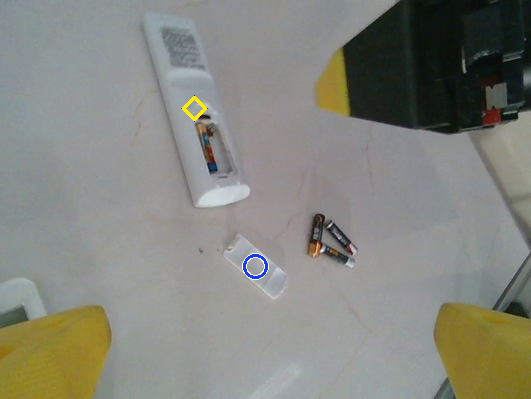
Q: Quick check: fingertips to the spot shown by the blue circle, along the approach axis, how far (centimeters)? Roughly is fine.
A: 15
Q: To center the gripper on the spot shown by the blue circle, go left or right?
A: left
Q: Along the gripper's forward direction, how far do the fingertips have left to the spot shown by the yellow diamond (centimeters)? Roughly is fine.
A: 21
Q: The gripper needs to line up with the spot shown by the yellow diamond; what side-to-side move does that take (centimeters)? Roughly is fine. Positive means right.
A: -6
